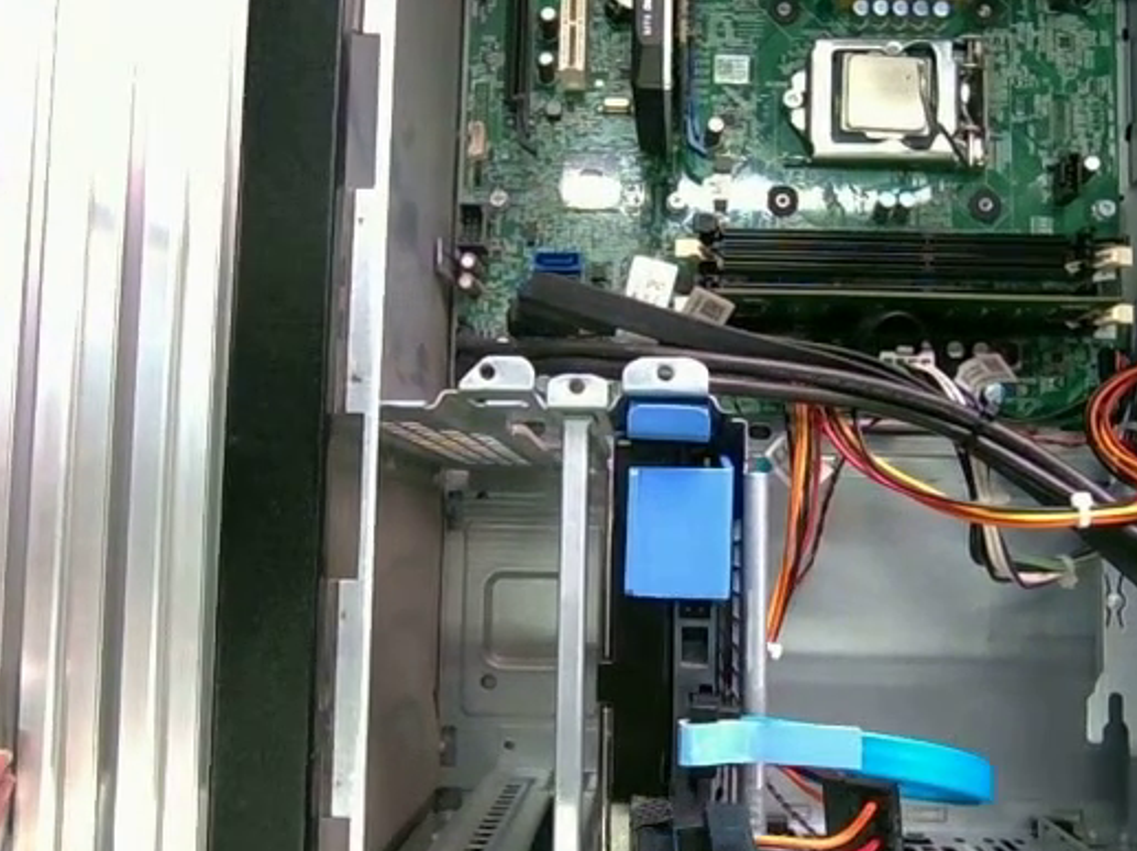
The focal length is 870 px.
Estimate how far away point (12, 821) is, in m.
0.329
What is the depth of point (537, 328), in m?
0.276
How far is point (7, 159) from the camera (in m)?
0.346
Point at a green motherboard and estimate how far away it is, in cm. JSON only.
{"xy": [557, 177], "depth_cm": 32.3}
